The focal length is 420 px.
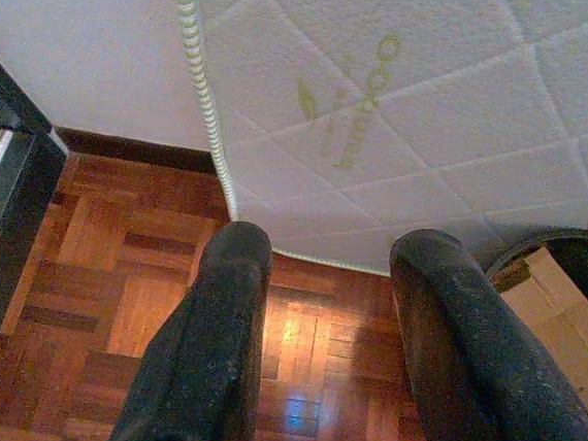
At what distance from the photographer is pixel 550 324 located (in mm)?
495

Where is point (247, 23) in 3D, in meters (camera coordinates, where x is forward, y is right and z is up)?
(0.239, -0.027, 0.112)

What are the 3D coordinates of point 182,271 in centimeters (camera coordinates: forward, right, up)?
(70.7, -18.7, -8.6)

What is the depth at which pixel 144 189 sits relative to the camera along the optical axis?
29.75 inches

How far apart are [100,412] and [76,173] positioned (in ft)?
1.34

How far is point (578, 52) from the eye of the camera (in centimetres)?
21.8

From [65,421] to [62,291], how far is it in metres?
0.20

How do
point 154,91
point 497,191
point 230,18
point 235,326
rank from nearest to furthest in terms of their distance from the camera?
1. point 235,326
2. point 230,18
3. point 497,191
4. point 154,91

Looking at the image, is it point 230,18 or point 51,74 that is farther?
point 51,74

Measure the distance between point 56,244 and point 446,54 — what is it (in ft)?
2.29

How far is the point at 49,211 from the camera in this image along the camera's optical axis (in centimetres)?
73.4

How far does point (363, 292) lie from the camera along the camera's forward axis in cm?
70.8

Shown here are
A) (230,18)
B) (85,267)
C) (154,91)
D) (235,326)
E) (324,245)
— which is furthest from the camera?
(85,267)

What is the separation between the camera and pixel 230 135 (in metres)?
0.36

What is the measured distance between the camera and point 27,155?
2.215ft

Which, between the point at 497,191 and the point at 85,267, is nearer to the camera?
the point at 497,191

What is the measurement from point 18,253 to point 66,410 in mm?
260

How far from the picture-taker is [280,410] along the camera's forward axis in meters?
0.65

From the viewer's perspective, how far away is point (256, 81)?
0.29 metres

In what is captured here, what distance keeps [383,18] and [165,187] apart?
607 mm

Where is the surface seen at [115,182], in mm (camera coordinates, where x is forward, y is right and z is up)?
(758, -321, 68)

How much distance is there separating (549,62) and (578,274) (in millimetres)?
356

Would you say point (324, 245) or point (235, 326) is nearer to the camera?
point (235, 326)
